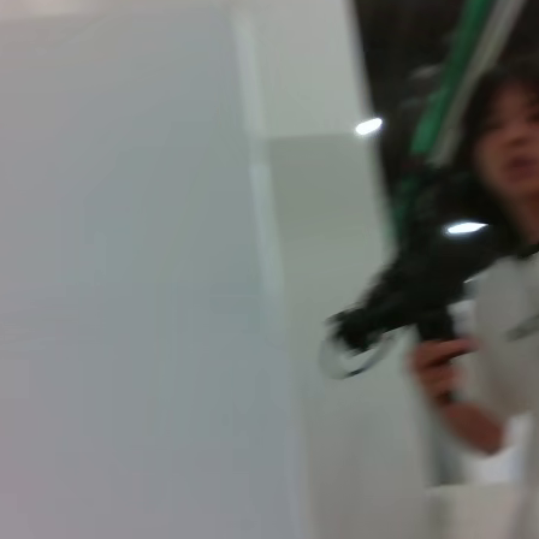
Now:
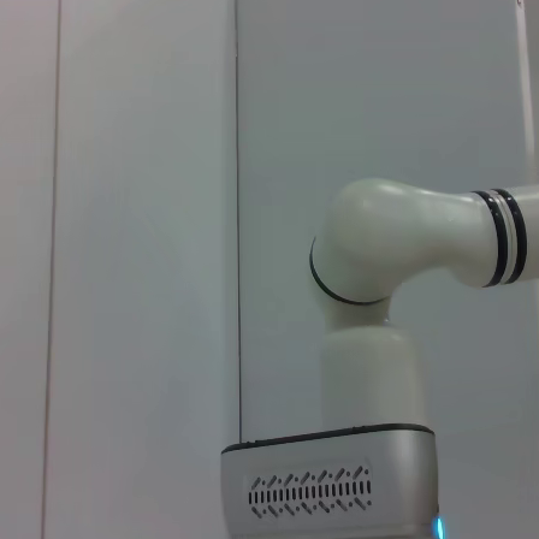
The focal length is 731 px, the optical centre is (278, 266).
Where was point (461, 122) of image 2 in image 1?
[206, 270]
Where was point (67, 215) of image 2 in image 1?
out of view
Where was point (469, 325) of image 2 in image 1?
[214, 498]
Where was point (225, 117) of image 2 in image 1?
out of view
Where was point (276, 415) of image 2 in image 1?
out of view
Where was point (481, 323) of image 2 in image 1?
[227, 495]
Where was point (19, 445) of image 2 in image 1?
out of view
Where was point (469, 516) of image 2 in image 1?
out of view
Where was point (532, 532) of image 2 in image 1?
out of view
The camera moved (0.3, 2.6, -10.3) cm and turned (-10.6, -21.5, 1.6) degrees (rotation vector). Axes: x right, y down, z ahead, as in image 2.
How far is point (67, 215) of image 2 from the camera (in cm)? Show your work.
Same point in image 1: out of view, so can't triangulate
Estimated depth ≈ 68.3 cm
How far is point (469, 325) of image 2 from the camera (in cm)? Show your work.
Same point in image 1: (214, 498)
Lens distortion: small
Corrected for the turn = (214, 498) rotated by (10.6, 21.5, -1.6) degrees = (497, 358)
Disparity in y = 358 - 325 = 33 px
Pixels from centre = 358 - 266 = 92 px
Depth = (focal length × move down - pixels from centre × move ahead) / disparity = (731 × 2.6 - 92 × (-10.3)) / 33 = (1900.6 - (-947.6)) / 33 = 2848.2 / 33 = 86.3 cm
